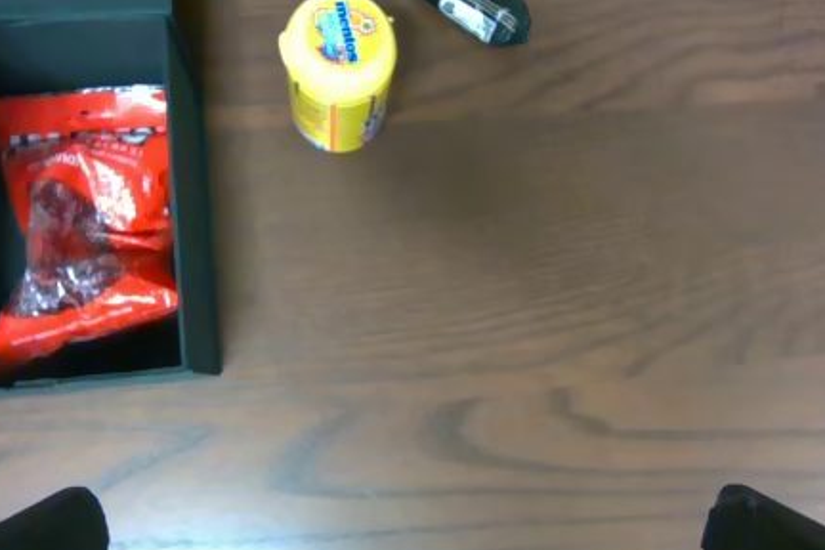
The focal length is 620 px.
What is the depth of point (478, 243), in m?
0.39
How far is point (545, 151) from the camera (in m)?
0.41
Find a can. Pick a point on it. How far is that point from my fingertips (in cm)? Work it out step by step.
Where the fingertips would meet: pixel (399, 535), depth ≈ 9.5 cm
Can: pixel (337, 41), depth ≈ 30.3 cm
Forward = object depth − fingertip depth = 30.3 − 9.5 = 20.8 cm
Right of the fingertips ≈ -3.1 cm
Down from the fingertips ≈ -16.6 cm
Total distance = √(forward² + right² + down²) = √(20.8² + (-3.1)² + (-16.6)²) = 26.8 cm
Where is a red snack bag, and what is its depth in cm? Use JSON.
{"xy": [83, 140], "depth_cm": 33.1}
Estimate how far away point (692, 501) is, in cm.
38.8
